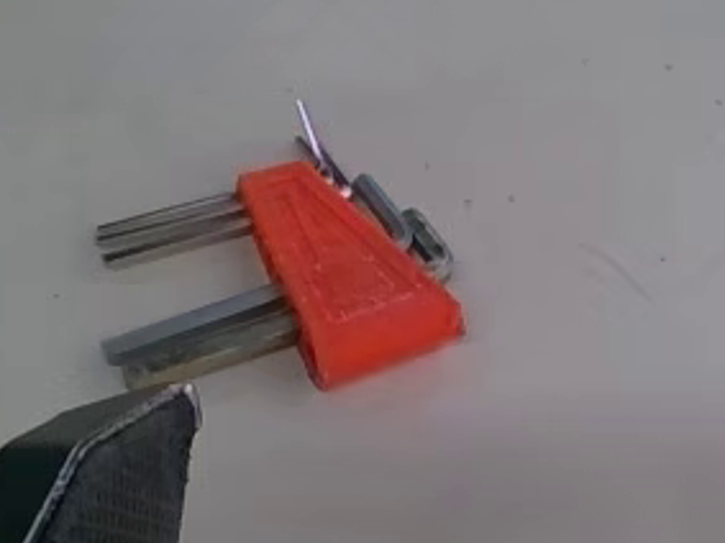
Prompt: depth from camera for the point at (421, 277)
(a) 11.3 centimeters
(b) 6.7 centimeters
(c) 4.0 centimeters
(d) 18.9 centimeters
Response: d

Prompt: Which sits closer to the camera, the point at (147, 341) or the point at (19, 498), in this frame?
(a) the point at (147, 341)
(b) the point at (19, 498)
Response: b

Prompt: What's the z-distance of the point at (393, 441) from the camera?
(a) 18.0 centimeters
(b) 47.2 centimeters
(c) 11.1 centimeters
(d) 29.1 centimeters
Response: a

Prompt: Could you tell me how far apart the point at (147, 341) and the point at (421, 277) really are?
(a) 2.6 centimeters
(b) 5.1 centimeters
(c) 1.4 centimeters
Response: b

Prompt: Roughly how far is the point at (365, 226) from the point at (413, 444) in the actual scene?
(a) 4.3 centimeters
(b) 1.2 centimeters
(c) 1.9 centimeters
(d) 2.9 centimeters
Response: a

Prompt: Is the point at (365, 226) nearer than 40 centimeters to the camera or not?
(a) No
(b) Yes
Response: b

